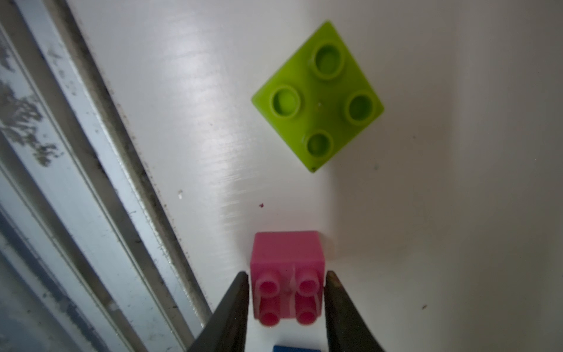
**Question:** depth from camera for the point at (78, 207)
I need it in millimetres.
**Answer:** Roughly 91 millimetres.

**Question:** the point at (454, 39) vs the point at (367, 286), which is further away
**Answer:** The point at (367, 286).

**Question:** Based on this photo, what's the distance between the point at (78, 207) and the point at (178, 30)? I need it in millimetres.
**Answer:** Roughly 85 millimetres.

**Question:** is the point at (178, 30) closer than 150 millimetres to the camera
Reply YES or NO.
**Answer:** YES.

